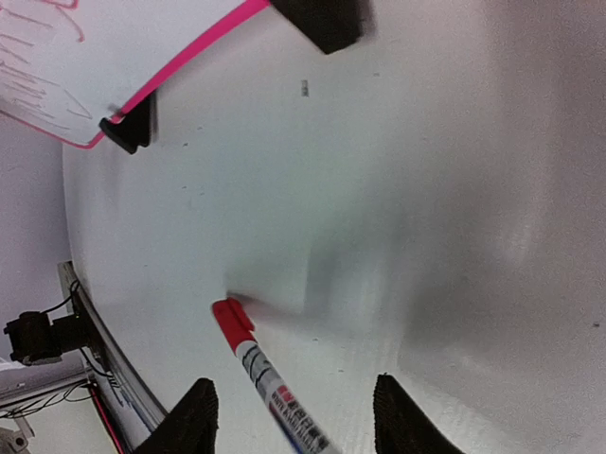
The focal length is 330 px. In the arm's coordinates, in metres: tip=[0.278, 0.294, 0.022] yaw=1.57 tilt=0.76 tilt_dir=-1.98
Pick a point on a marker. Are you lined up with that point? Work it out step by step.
Marker: at (234, 328)
Where the gripper would land if lowered vertically: (353, 352)
Gap right in the picture ≈ -0.054 m
Gap up in the picture ≈ -0.003 m
Picture right, in the arm's axes = (cos(yaw), sin(yaw)) = (cos(1.57), sin(1.57)) = (0.001, 1.000)
Picture up, in the arm's axes = (-sin(yaw), cos(yaw)) = (-1.000, 0.001)
Move = gap right * picture right + gap up * picture up = -0.054 * (0.001, 1.000) + (-0.003) * (-1.000, 0.001) = (0.003, -0.054) m
New position = tip + move = (0.278, 0.294) + (0.003, -0.054) = (0.281, 0.240) m
Length of the move = sqrt(0.003^2 + (-0.054)^2) = 0.054 m
Lined up (within 0.02 m)? 0.054 >= 0.02, so no
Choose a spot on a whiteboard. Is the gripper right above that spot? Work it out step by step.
Whiteboard: at (80, 61)
Where the gripper would land if lowered vertically: (353, 352)
Gap right in the picture ≈ -0.121 m
Gap up in the picture ≈ 0.128 m
Picture right, in the arm's axes = (cos(yaw), sin(yaw)) = (cos(1.57), sin(1.57)) = (0.001, 1.000)
Picture up, in the arm's axes = (-sin(yaw), cos(yaw)) = (-1.000, 0.001)
Move = gap right * picture right + gap up * picture up = -0.121 * (0.001, 1.000) + 0.128 * (-1.000, 0.001) = (-0.128, -0.121) m
New position = tip + move = (0.278, 0.294) + (-0.128, -0.121) = (0.150, 0.173) m
Length of the move = sqrt((-0.128)^2 + (-0.121)^2) = 0.176 m
Lined up (within 0.02 m)? 0.176 >= 0.02, so no
